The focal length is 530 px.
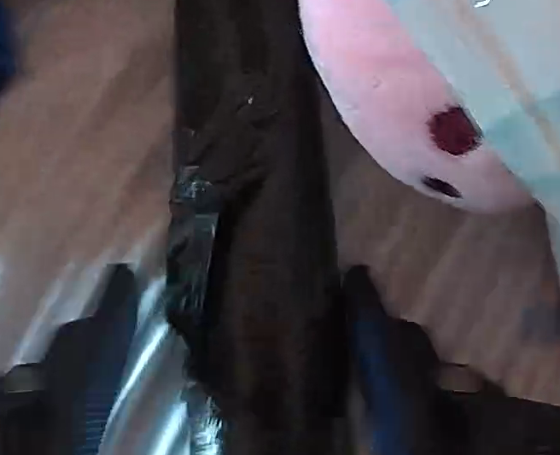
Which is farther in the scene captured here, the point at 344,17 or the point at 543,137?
the point at 344,17

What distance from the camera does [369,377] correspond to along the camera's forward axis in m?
0.095

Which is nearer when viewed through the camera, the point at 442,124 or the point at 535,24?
the point at 535,24

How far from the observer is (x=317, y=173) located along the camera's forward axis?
4.58 inches

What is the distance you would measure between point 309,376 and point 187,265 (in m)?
0.034

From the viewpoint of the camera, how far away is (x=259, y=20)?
0.121m

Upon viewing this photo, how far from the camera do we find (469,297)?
0.127 m

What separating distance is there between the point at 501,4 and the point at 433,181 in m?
0.041

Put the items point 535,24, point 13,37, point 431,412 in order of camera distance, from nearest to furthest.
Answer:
1. point 535,24
2. point 431,412
3. point 13,37

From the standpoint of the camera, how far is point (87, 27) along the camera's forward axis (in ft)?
0.499

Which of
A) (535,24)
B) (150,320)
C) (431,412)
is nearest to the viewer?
(535,24)

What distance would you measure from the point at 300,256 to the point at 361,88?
0.124ft

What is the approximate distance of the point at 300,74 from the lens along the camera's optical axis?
4.72 inches

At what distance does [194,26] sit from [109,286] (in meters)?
0.067

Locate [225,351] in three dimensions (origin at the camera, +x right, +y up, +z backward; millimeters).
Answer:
(-10, -25, -103)

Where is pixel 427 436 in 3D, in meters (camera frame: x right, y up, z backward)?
(0.023, -0.033, -0.076)

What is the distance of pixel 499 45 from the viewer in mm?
60

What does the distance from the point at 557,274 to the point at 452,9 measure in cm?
9.1

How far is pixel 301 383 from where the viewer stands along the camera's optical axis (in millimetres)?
101

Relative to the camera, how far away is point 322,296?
10.9 centimetres

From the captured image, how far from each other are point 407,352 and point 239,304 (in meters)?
0.035

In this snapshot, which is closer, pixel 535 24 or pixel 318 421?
pixel 535 24

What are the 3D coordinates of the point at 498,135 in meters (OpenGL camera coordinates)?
(0.030, 0.012, -0.067)
